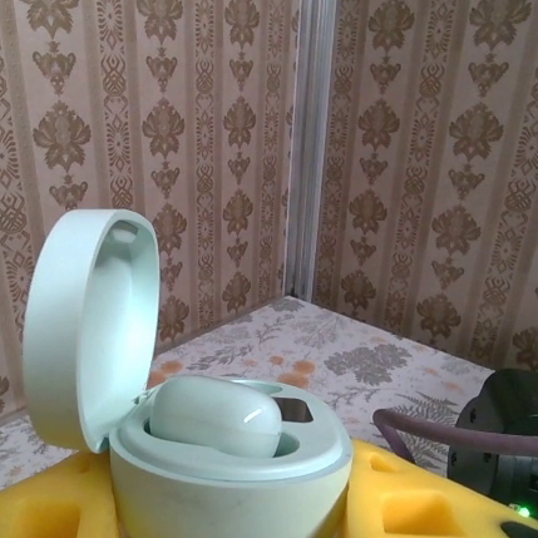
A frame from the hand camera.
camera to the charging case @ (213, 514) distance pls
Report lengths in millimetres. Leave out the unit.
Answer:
62
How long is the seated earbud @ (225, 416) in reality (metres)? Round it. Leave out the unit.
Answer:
0.02
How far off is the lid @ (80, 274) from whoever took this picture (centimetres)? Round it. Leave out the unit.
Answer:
6
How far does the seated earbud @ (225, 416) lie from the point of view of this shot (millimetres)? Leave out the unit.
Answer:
71
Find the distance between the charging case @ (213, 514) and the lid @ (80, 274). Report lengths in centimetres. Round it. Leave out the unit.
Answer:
4
